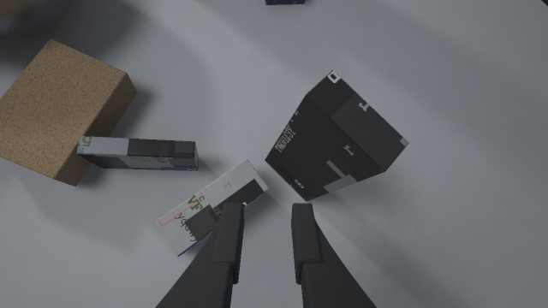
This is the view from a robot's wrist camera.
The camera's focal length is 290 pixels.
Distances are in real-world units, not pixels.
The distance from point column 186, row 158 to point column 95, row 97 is 9.6 centimetres.
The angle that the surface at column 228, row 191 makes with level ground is 0°.
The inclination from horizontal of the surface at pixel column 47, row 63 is 0°.
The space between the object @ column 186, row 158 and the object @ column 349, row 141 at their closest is 6.7 centimetres.
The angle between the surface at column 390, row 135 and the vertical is 90°.
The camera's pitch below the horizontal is 71°.
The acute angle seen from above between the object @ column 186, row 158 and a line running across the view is 1°.
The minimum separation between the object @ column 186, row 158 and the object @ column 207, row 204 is 2.4 centimetres.
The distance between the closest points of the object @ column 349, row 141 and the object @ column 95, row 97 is 14.7 centimetres.
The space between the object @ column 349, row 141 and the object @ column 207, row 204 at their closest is 2.4 centimetres.
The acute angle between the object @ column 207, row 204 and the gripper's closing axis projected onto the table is 38°.
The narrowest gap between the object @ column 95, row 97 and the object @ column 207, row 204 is 8.5 centimetres.
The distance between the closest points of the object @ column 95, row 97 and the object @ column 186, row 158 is 0.4 centimetres.
